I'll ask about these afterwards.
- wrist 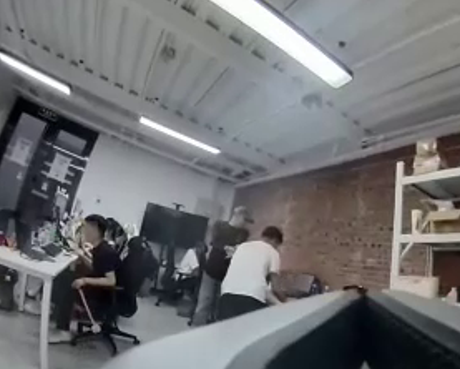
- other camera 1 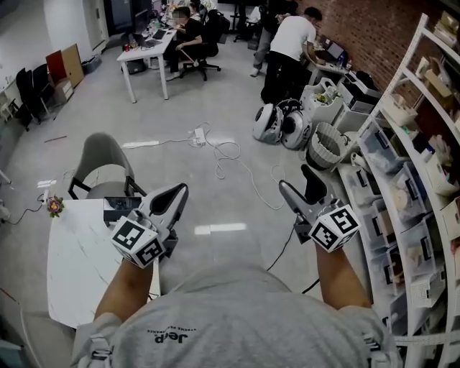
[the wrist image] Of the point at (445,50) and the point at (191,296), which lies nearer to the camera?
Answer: the point at (445,50)
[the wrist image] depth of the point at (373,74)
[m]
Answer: 1.92 metres
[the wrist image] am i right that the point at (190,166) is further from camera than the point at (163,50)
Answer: yes
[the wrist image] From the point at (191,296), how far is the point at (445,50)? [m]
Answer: 4.97 metres
